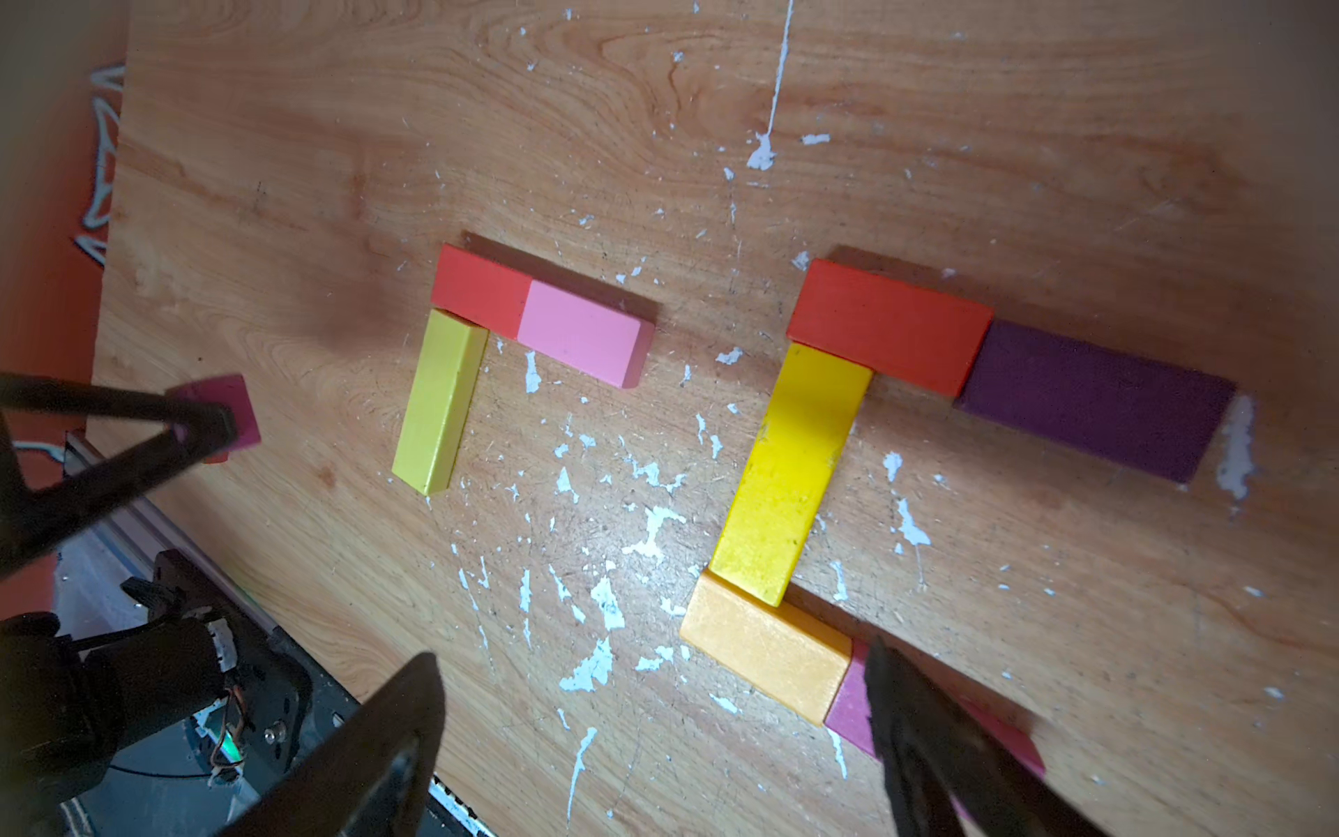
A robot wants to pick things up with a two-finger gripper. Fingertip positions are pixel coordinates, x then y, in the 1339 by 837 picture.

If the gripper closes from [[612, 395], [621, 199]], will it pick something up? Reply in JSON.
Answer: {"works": false, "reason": "off_balance"}

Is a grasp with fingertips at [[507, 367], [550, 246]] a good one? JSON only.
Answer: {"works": true}

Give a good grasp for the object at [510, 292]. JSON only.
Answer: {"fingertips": [[508, 237], [513, 365]]}

